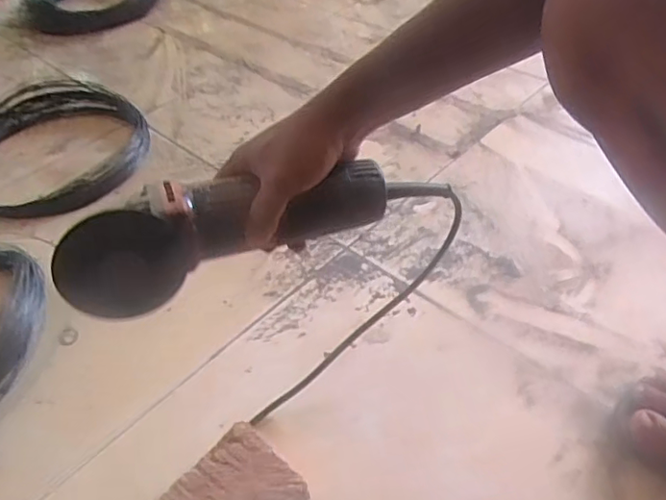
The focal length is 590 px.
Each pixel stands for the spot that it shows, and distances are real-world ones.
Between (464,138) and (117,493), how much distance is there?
1.949 ft

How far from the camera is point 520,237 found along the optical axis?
69.5 centimetres

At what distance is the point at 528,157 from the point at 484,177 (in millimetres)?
74

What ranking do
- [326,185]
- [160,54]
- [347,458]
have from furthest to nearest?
[160,54]
[347,458]
[326,185]

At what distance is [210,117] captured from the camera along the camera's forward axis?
0.87m

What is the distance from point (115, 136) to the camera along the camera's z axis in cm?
85.5

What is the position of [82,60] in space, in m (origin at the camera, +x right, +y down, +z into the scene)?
(-0.431, -0.327, 0.999)

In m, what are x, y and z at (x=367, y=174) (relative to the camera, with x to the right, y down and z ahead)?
(0.028, -0.062, 0.478)

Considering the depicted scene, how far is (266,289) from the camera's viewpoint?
26.38 inches

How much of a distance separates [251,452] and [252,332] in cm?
15.5

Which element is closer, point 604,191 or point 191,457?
point 191,457

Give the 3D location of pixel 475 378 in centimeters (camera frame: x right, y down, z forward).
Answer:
(14.0, 12.5, 58.2)

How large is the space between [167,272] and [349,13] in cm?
69.9

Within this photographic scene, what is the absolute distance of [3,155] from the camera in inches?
33.27

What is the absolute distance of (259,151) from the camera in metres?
0.46

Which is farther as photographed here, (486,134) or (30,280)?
(486,134)

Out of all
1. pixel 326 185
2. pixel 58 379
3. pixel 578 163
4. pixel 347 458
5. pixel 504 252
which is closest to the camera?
pixel 326 185

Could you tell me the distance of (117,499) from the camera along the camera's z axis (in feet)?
1.72

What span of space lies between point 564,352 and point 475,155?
305 millimetres

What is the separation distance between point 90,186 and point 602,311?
2.080ft

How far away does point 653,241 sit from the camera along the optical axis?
2.154 ft

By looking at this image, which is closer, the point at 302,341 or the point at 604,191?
the point at 302,341

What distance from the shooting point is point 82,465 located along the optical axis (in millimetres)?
544
